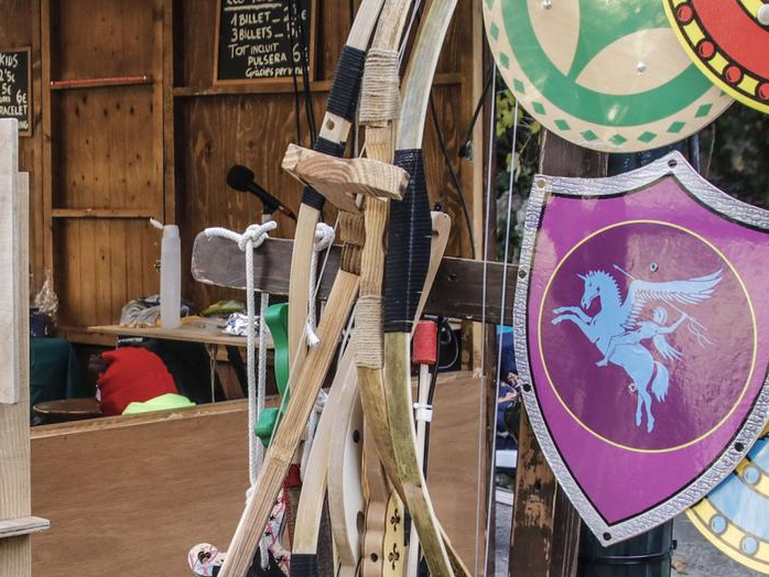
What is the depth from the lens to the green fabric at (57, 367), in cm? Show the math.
Edge pixels: (60, 337), (60, 400)
Physical size across the line of sight ≈ 24.9 cm
Size in pixels = 400 − 337 = 63 px
Focal length ≈ 1630 px
Distance from the camera = focal length × physical size ÷ size in pixels = 1630 × 24.9 ÷ 63 = 644.2 cm
